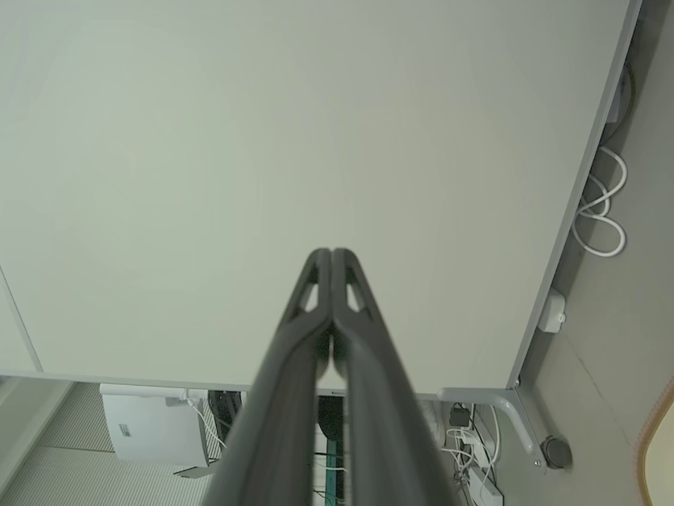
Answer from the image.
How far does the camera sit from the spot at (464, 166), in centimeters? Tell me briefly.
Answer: The spot at (464, 166) has a depth from the camera of 70.8 cm.
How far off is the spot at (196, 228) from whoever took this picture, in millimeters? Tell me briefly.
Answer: The spot at (196, 228) lies at roughly 779 mm from the camera.
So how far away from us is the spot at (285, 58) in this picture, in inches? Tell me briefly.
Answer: From where the picture was taken, the spot at (285, 58) is about 24.4 in away.
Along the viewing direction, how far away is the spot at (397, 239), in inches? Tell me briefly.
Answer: Looking through the camera, the spot at (397, 239) is about 30.9 in away.
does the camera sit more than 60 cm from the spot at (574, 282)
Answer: yes
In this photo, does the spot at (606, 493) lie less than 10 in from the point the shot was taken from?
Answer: no
